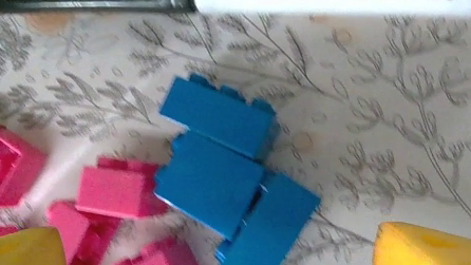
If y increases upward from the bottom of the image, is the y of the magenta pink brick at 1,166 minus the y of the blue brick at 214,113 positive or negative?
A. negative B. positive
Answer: A.
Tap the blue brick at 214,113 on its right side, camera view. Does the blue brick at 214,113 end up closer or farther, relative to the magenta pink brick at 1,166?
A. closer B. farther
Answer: A.
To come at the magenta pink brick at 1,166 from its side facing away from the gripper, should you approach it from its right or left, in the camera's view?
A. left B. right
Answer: A.
